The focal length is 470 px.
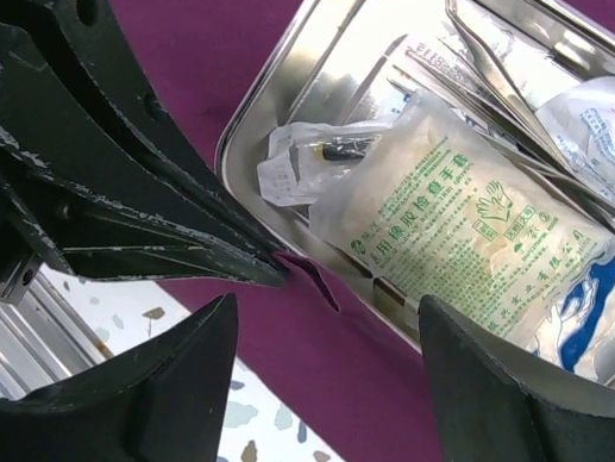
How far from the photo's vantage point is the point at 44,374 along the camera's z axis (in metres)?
0.36

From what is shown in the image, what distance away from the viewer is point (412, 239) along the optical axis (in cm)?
21.5

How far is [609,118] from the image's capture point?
0.660ft

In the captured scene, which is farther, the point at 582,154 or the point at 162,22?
the point at 162,22

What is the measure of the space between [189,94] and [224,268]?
15.8 centimetres

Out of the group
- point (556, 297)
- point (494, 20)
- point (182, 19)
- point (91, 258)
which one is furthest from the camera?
point (182, 19)

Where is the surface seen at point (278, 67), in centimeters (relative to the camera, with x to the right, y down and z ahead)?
(-1.4, -8.0, 23.3)

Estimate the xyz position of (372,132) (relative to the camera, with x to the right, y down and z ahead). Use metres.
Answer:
(0.035, -0.052, 0.250)

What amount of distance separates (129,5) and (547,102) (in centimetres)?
25.7

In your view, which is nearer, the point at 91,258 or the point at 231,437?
the point at 91,258

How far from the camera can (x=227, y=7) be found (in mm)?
282

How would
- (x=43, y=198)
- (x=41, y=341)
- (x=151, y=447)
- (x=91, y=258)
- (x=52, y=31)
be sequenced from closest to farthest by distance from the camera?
(x=151, y=447) < (x=52, y=31) < (x=43, y=198) < (x=91, y=258) < (x=41, y=341)

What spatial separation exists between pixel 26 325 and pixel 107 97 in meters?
0.30

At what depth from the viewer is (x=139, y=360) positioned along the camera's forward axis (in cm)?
9.1

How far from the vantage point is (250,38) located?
0.28 metres

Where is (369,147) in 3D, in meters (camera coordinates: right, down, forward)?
(0.033, -0.044, 0.248)

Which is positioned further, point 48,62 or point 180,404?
point 48,62

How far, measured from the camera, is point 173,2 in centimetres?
29.5

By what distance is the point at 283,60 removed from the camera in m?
0.23

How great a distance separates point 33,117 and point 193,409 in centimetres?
7.5

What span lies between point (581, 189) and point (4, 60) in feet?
0.72

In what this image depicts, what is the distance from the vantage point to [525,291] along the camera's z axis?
20.4 centimetres

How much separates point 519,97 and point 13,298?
22.9 centimetres
